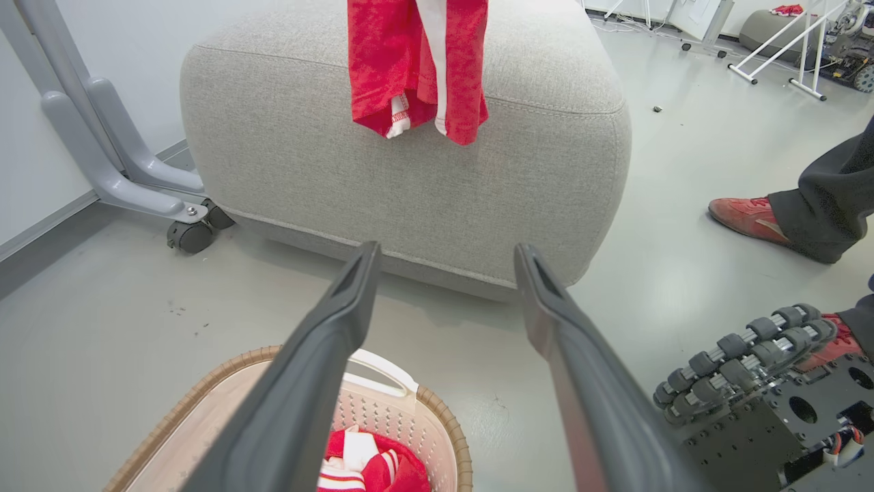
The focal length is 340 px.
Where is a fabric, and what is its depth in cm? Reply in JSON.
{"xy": [450, 200], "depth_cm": 35.8}
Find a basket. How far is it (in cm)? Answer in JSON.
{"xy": [401, 412], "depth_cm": 29.9}
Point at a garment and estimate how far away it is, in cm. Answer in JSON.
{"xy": [396, 38], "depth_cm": 26.0}
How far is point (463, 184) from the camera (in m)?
0.345
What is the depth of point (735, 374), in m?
0.307
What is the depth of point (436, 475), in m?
0.302
